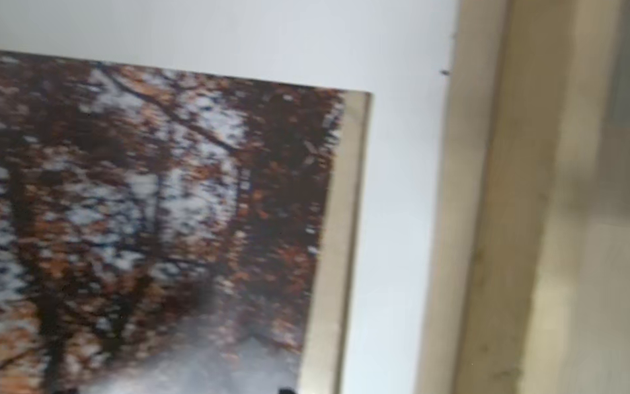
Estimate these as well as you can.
1. Say which is more distant from the camera: the surface at x=418, y=238 or the surface at x=160, y=184.
surface at x=418, y=238
2. I want to know how far the surface at x=455, y=213 is from the camera. (Unit: inches) Leave out the unit.
6.1
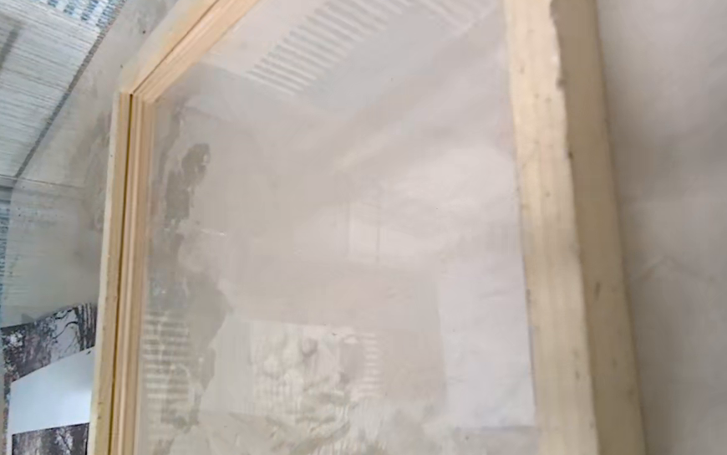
3. Say which is more distant from the camera: the surface at x=107, y=327 or the surface at x=564, y=130.
surface at x=107, y=327
4. I want to know how far the surface at x=252, y=257 is from the camera. (Unit: inches) Leave out the unit.
10.5
